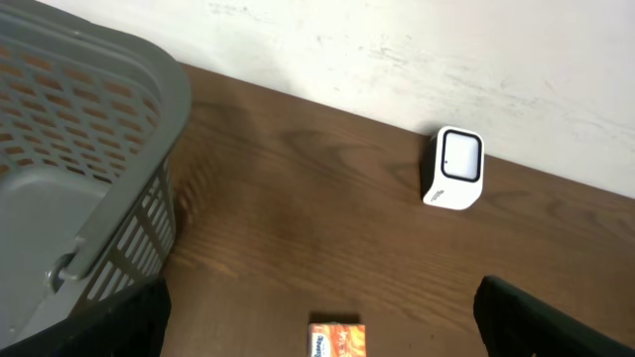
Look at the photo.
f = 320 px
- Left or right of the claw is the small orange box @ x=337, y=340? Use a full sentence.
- With respect to the fingers, the small orange box @ x=337, y=340 is located on the right.
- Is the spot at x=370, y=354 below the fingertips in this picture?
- Yes.
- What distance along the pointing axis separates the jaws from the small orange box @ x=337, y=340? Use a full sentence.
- Projected onto the approach axis, the distance from the fingertips to the small orange box @ x=337, y=340 comes to 20.2 centimeters.
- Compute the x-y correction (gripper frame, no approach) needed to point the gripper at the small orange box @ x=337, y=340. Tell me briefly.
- Shift 2.3 centimeters right and 28.7 centimeters down.
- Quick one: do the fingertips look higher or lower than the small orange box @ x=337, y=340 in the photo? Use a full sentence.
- In the photo, the fingertips appear higher than the small orange box @ x=337, y=340.
